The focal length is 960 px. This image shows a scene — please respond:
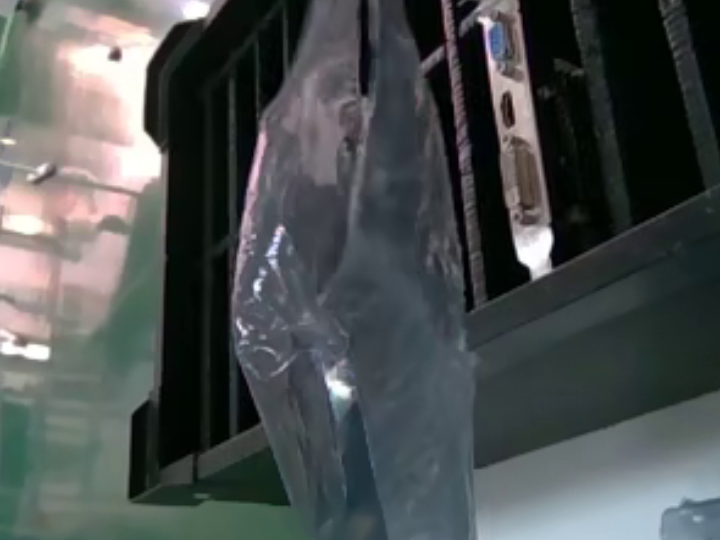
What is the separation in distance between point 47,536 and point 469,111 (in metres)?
4.332

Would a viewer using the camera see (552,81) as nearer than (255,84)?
Yes

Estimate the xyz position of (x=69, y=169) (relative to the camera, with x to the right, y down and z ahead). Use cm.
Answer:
(-150.0, -51.7, 489.8)

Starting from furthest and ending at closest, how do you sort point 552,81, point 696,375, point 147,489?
point 147,489 > point 696,375 > point 552,81

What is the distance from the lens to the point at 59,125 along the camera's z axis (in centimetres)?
518.7

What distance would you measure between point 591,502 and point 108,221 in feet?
12.958

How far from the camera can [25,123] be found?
5.844 m

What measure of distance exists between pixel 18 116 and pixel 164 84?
225.04 inches

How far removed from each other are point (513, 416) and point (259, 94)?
0.917 ft

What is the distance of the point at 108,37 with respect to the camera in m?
4.602

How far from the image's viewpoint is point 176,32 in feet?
2.248

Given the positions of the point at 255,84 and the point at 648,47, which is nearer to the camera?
the point at 648,47

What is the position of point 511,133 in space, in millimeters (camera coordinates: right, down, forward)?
(55, -50, 352)

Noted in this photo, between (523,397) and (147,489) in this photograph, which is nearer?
(523,397)

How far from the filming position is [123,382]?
3769 mm

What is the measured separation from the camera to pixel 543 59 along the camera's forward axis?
369mm

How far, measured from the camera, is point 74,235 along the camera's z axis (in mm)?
4690

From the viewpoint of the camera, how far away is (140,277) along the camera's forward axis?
149.35 inches

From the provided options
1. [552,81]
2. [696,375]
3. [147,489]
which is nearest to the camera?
[552,81]

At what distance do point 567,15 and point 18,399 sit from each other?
16.843 ft

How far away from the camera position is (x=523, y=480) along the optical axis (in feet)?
1.754

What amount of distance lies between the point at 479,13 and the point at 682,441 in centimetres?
22.1

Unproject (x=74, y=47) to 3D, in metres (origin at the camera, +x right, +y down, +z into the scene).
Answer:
(-1.544, -1.200, 5.118)
